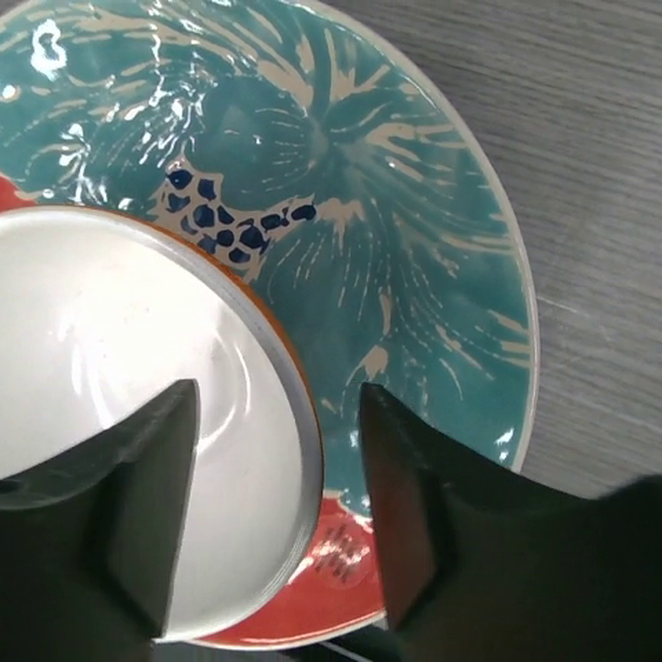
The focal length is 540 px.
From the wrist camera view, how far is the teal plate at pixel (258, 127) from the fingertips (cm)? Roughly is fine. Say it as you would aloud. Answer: seven centimetres
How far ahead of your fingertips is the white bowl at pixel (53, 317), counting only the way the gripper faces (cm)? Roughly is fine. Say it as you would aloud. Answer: two centimetres
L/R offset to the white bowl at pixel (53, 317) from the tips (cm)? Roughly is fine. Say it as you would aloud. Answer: seven centimetres left
